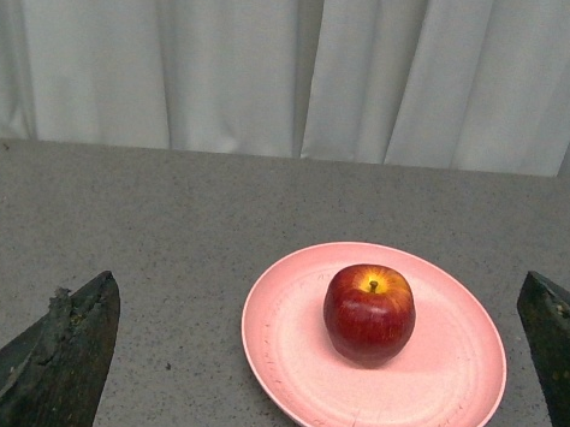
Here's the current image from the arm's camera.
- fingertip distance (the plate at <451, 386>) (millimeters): 358
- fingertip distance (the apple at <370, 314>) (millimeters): 294
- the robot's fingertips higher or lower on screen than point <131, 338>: higher
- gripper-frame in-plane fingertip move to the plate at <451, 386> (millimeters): 142 to the right and 268 down
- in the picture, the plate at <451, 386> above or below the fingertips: below
